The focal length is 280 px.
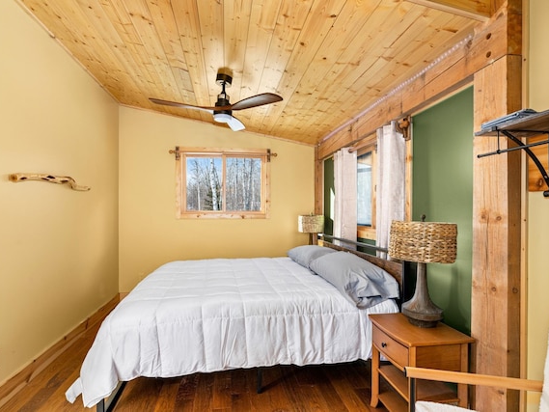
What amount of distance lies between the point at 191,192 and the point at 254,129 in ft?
4.51

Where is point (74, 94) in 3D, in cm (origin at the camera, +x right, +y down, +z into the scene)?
(-215, -120, 289)

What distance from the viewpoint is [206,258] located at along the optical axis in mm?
4205

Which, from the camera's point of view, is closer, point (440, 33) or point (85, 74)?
point (440, 33)

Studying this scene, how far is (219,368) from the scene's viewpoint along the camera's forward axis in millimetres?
1827

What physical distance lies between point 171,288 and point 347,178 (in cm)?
229

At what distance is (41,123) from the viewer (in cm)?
238

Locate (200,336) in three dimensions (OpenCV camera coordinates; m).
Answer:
(-0.49, 0.86, 1.81)

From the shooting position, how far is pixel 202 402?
6.42 ft

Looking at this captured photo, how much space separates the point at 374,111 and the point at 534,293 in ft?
6.30

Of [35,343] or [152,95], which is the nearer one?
[35,343]

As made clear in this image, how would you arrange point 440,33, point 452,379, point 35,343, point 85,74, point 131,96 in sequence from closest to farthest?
point 452,379 → point 440,33 → point 35,343 → point 85,74 → point 131,96

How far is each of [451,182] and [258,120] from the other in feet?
8.22

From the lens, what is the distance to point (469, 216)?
1755 mm

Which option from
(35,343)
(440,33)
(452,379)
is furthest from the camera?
(35,343)

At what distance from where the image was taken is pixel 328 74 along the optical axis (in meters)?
2.34

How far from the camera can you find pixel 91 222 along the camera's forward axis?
324 cm

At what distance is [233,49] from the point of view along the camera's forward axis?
7.20ft

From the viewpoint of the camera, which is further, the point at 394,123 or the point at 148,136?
the point at 148,136

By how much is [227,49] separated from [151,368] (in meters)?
2.38

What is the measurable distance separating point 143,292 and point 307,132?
9.68 ft

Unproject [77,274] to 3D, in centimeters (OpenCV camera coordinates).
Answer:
(-215, 75, 294)

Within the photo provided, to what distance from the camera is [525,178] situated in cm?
143
